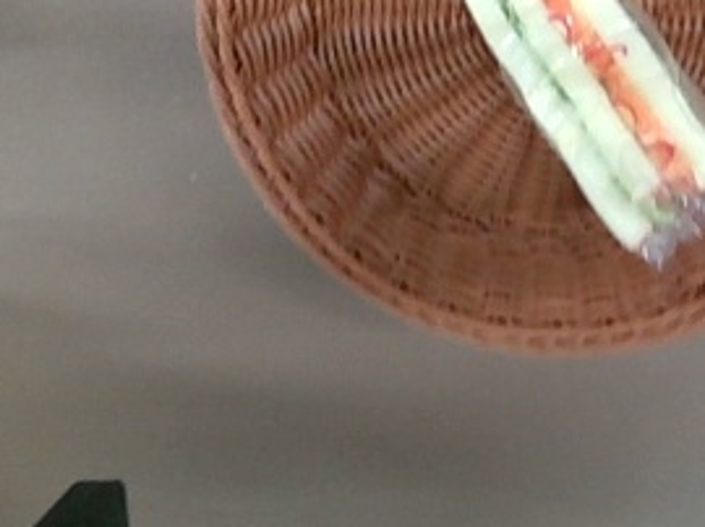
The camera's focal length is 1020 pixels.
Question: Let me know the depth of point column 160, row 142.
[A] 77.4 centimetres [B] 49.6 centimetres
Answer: B

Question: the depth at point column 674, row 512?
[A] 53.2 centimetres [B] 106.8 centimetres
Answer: A

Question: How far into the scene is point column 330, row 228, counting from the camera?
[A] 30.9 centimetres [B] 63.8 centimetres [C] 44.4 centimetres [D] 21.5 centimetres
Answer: C

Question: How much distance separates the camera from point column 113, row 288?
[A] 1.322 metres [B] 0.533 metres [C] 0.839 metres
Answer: B

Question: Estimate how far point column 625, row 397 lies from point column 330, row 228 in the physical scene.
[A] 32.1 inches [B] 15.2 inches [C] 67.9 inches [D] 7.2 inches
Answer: D

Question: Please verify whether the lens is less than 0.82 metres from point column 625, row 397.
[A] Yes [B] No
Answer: A

